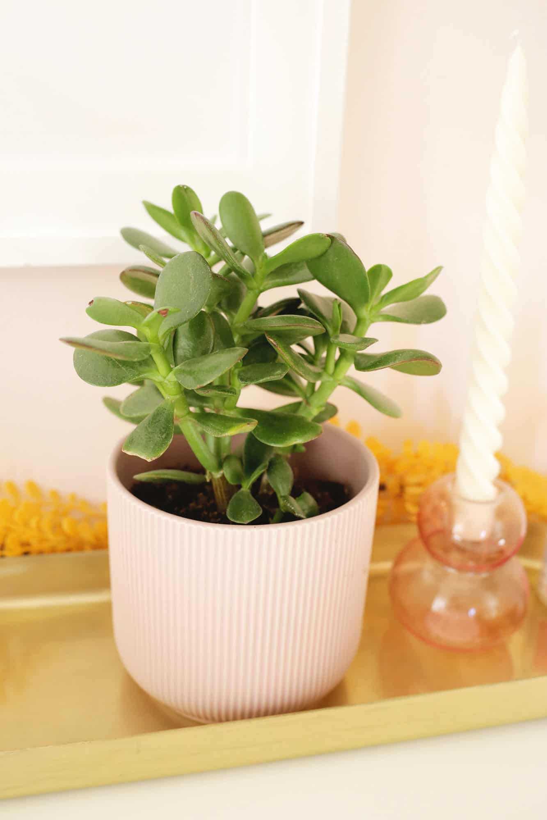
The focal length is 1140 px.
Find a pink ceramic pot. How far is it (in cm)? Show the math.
Location: (241, 592)
Edges: (117, 646), (371, 533)
Size in the image = sqrt((371 - 117)^2 + (646 - 533)^2) = 278 px
True size: about 12.9 cm
Distance from the camera = focal length * true size / size in the image = 1140 * 12.9 / 278 = 52.9 cm
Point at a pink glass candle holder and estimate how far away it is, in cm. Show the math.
Location: (462, 570)
Edges: (447, 648), (497, 481)
Size in the image = sqrt((497 - 447)^2 + (648 - 481)^2) = 174 px
True size: about 9.7 cm
Distance from the camera = focal length * true size / size in the image = 1140 * 9.7 / 174 = 63.6 cm
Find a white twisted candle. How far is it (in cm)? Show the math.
Location: (495, 294)
Edges: (479, 527), (518, 45)
Size in the image = sqrt((518 - 479)^2 + (527 - 45)^2) = 484 px
True size: about 25.1 cm
Distance from the camera = focal length * true size / size in the image = 1140 * 25.1 / 484 = 59.1 cm
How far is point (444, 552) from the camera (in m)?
0.638
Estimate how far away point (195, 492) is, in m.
0.579
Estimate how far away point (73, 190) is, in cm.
59.4
